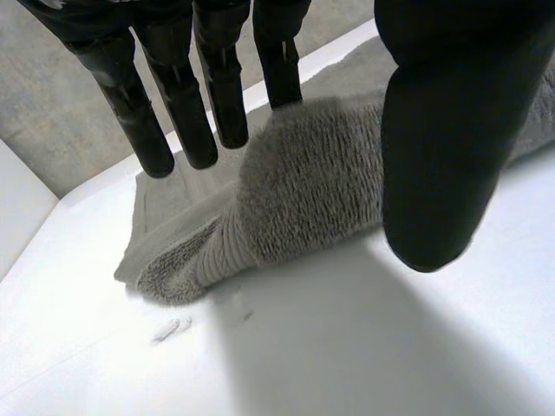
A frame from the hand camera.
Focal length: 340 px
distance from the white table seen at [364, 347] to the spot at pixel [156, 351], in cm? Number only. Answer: 12.2
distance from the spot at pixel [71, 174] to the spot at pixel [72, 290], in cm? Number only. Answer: 46.3
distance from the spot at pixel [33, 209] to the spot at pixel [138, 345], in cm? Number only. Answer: 51.7
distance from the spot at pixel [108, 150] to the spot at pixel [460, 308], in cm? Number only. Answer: 70.4
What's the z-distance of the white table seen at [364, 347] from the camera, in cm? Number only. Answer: 14.6
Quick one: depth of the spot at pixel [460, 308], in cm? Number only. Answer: 14.2
